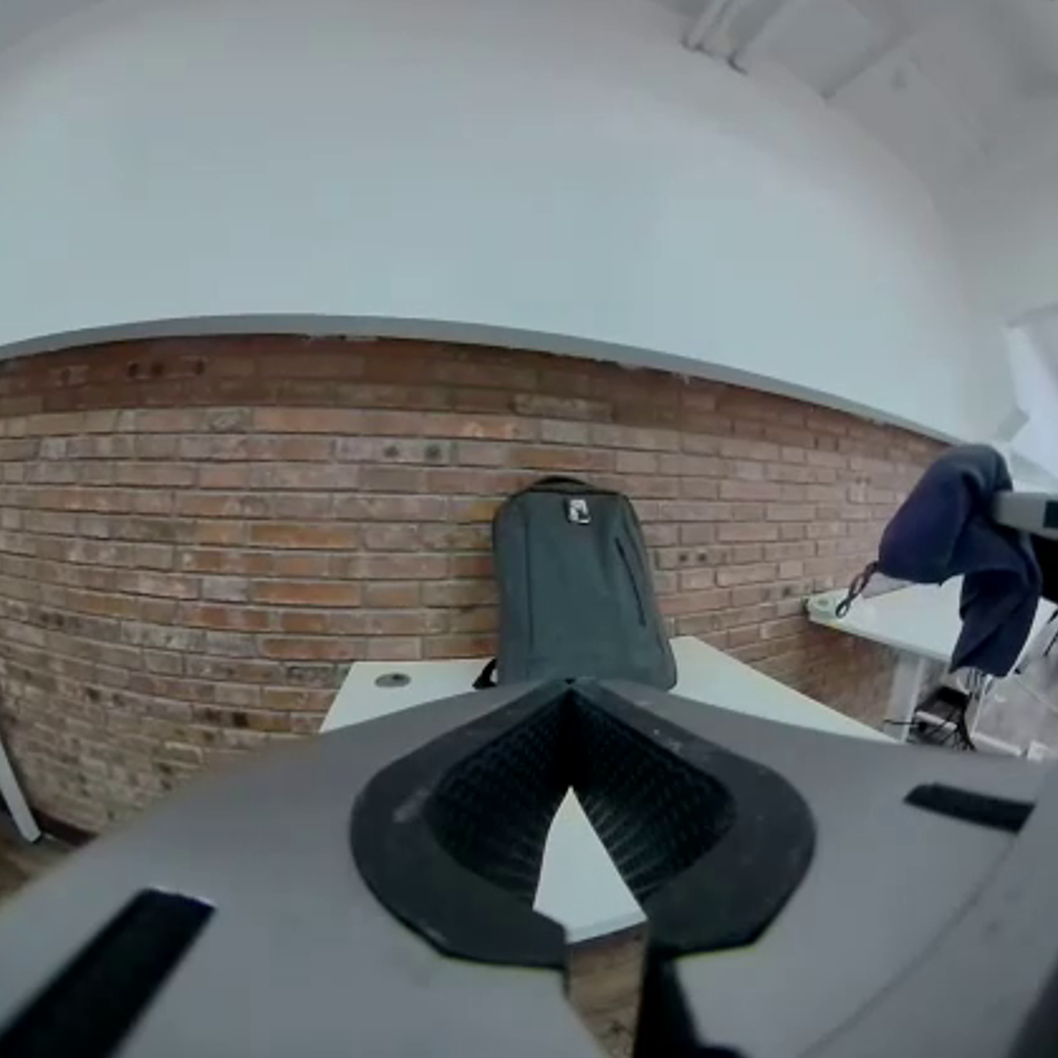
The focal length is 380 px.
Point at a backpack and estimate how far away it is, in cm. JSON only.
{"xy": [576, 592], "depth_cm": 58.1}
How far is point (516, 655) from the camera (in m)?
0.533
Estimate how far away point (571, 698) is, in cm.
9.9
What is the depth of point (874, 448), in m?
1.164
